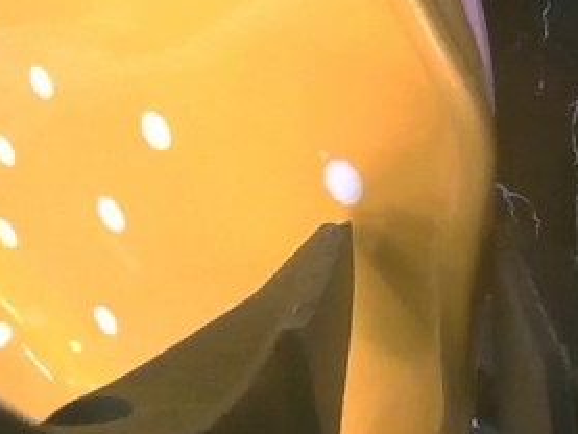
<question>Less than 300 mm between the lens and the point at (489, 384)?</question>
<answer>yes</answer>
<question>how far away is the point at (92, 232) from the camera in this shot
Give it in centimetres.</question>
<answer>Maybe 21.5 cm.</answer>
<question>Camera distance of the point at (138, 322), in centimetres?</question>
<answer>Approximately 21.9 cm.</answer>
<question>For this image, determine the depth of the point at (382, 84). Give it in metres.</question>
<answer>Close to 0.148 m.</answer>
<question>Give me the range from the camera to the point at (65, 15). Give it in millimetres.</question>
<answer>192 mm or so.</answer>
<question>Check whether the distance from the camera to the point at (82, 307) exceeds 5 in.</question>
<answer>yes</answer>
